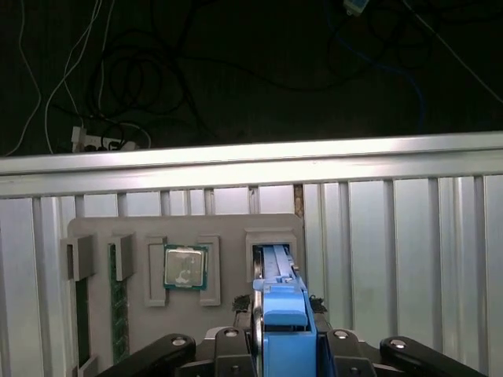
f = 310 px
### Which has more distance from the camera: the disk or the ribbed metal table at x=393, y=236?
the ribbed metal table

### The square chip — depth in m?
0.259 metres

### distance from the grey tray at x=125, y=228 to the disk at x=275, y=266 in m?
0.154 metres

### Jaw opening for the square chip in m?
0.037 metres

### The square chip at x=185, y=266 from the ribbed metal table, distance in m?
0.184 metres

### Find the distance between the grey tray and the camera. I need it in m.
0.271 metres

